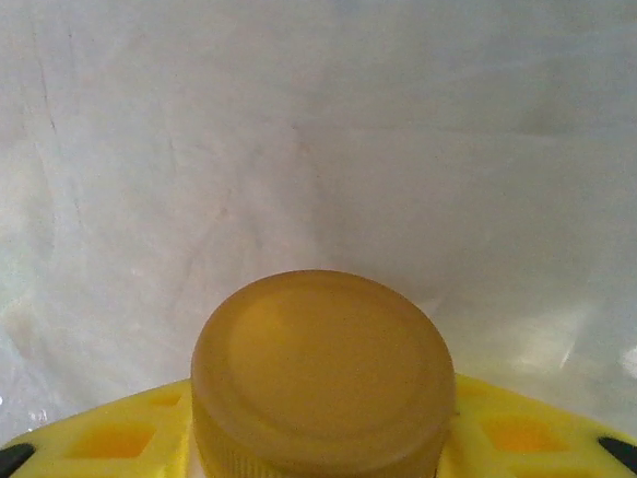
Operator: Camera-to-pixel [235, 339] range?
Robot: 2.8 inches.
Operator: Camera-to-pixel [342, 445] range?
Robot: 2.3 inches.
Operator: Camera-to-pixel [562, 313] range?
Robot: 3.0 inches.
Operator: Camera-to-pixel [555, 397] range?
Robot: 3.4 inches.
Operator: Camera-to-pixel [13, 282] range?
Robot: 6.3 inches.
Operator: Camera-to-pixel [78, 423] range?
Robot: 2.6 inches.
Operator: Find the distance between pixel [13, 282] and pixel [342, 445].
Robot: 6.2 inches.
